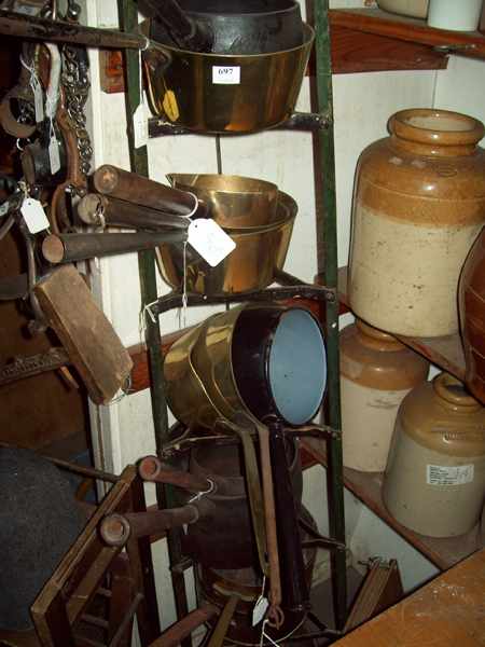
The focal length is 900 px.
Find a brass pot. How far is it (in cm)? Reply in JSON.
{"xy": [225, 87], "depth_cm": 115.9}
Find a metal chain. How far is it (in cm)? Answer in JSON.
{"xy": [78, 100], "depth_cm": 137.1}
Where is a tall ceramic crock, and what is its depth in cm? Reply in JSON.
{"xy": [373, 391], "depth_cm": 171.9}
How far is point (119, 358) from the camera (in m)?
1.293
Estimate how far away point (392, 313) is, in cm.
155.3
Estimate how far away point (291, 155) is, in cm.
167.2
